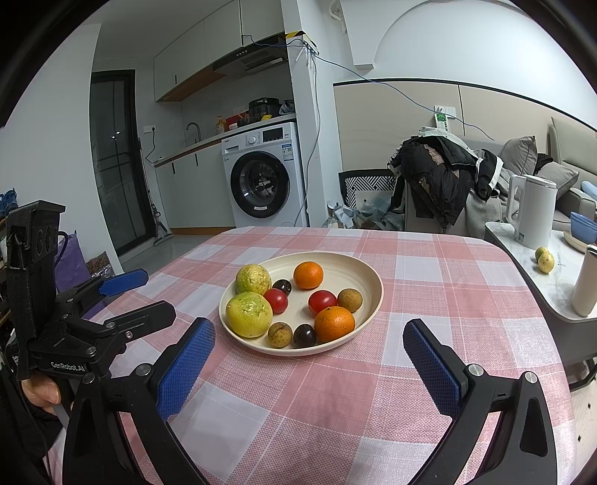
Check the photo: how much farther is the spot at pixel 119,221 than the spot at pixel 275,199? No need to be exact.
Answer:
The gap is 0.2 m.
Which object, the spot at pixel 219,208 or the spot at pixel 408,169, has more distance to the camera?
Answer:
Probably the spot at pixel 219,208.
Does the spot at pixel 321,207 lie beyond 0.8 m of the camera? Reply YES or NO.
Answer:
YES
Does the gap between the lens and the spot at pixel 264,78 exceed 4 m? Reply YES or NO.
Answer:
NO
How far is the spot at pixel 233,67 from me, looking through this camera? No need to be exact.
Answer:
Roughly 1.5 m.
For the log: distance between the spot at pixel 233,67 and the spot at pixel 119,221? No need to be exact.
Answer:
About 1.8 m, straight-line.
